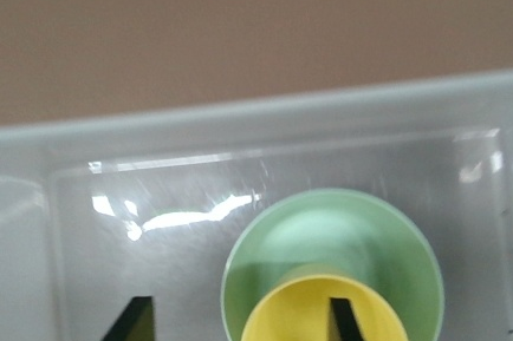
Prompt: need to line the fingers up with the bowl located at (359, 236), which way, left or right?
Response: right

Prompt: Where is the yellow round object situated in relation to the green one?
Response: The yellow object is partly inside the green one.

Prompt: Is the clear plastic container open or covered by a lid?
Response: The clear plastic container is open at the top.

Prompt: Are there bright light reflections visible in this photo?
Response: Yes, there are.

